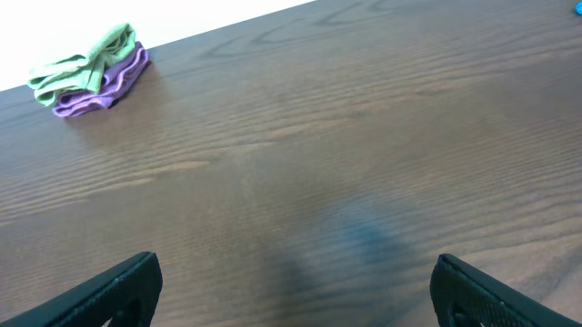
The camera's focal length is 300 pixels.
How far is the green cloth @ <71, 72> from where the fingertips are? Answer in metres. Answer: approx 0.428 metres
